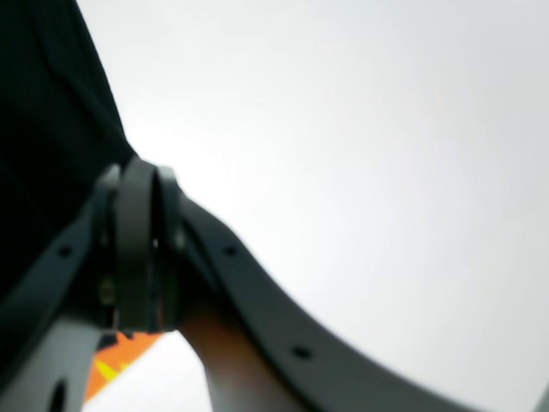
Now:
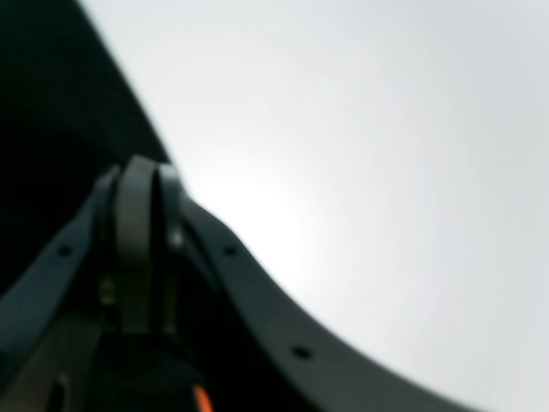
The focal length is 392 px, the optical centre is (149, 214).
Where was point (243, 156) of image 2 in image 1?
[169, 90]
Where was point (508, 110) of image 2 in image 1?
[376, 80]
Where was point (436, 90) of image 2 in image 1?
[328, 54]
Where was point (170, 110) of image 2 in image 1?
[103, 32]
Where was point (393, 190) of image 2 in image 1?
[290, 138]
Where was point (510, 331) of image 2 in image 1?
[360, 263]
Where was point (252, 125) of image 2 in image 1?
[180, 60]
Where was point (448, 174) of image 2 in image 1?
[330, 129]
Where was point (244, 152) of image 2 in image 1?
[170, 87]
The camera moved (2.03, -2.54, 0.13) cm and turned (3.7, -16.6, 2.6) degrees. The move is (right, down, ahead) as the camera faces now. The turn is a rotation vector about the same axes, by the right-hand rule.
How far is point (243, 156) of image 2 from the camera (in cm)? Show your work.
Same point in image 1: (169, 90)
Lens distortion: small
With the camera's turn undone = (169, 90) rotated by (-3.7, 16.6, -2.6) degrees = (281, 108)
Parallax in y = 108 − 156 = -48 px
Pixels from centre = 108 − 214 = -106 px
Depth = (focal length × move down − pixels from centre × move ahead) / parallax = (392 × (-2.54) − (-106) × 0.13) / (-48) = (-995.68 − (-13.78)) / (-48) = -981.9 / (-48) = 20.5 cm
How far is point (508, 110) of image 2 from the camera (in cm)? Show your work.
Same point in image 1: (376, 80)
Lens distortion: small
With the camera's turn undone = (376, 80) rotated by (-3.7, 16.6, -2.6) degrees = (547, 63)
Parallax in y = 63 − 110 = -47 px
Pixels from centre = 63 − 214 = -151 px
Depth = (focal length × move down − pixels from centre × move ahead) / parallax = (392 × (-2.54) − (-151) × 0.13) / (-47) = (-995.68 − (-19.63)) / (-47) = -976.05 / (-47) = 20.8 cm
